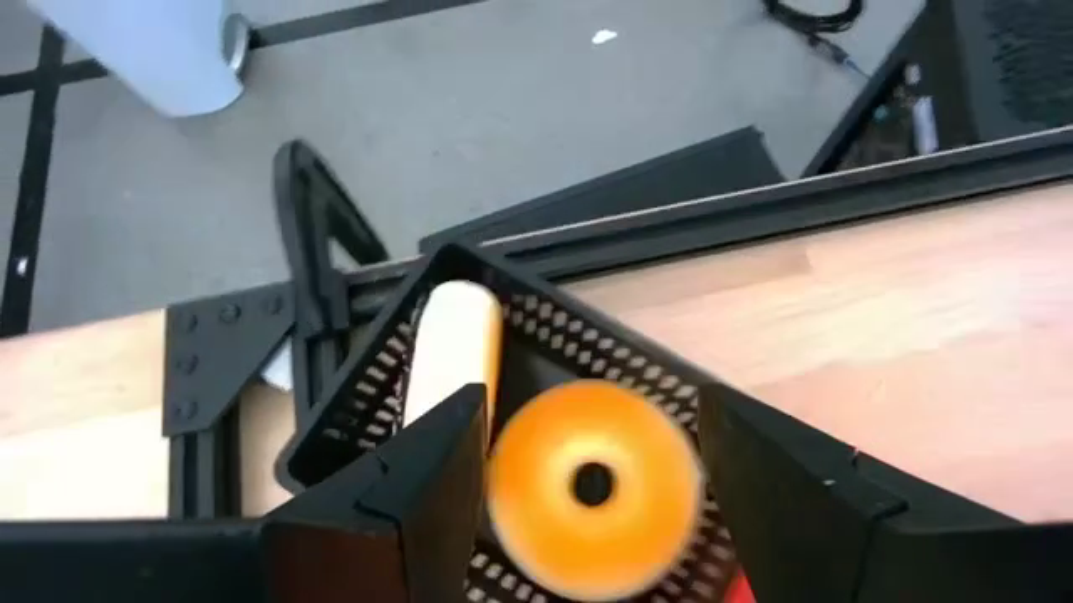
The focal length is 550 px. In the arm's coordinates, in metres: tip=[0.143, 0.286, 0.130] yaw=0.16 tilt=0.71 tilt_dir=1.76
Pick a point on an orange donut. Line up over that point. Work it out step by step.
Orange donut: at (585, 486)
Spot straight below the gripper: (576, 454)
Gap right in the image ≈ 0.003 m
Gap up in the image ≈ -0.011 m
Image right, in the arm's axes = (cos(yaw), sin(yaw)) = (cos(0.16), sin(0.16)) = (0.987, 0.159)
Image up, in the arm's axes = (-sin(yaw), cos(yaw)) = (-0.159, 0.987)
Move = gap right · image right + gap up · image up = 0.003 · (0.987, 0.159) + (-0.011) · (-0.159, 0.987) = (0.005, -0.010) m
Goal = tip + move = (0.143, 0.286) + (0.005, -0.010) = (0.148, 0.276) m
Distance to move = √(0.005² + (-0.010)²) = 0.011 m
Lined up before the move (within 0.02 m)? 0.011 < 0.02, so yes
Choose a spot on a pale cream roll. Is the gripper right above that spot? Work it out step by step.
Pale cream roll: at (453, 342)
Spot straight below the gripper: (576, 454)
Gap right in the image ≈ -0.040 m
Gap up in the image ≈ 0.030 m
Image right, in the arm's axes = (cos(yaw), sin(yaw)) = (cos(0.16), sin(0.16)) = (0.987, 0.159)
Image up, in the arm's axes = (-sin(yaw), cos(yaw)) = (-0.159, 0.987)
Move = gap right · image right + gap up · image up = -0.040 · (0.987, 0.159) + 0.030 · (-0.159, 0.987) = (-0.044, 0.023) m
Goal = tip + move = (0.143, 0.286) + (-0.044, 0.023) = (0.099, 0.309) m
Distance to move = √((-0.044)² + 0.023²) = 0.050 m
Lined up (within 0.02 m)? 0.050 ≥ 0.02, so no
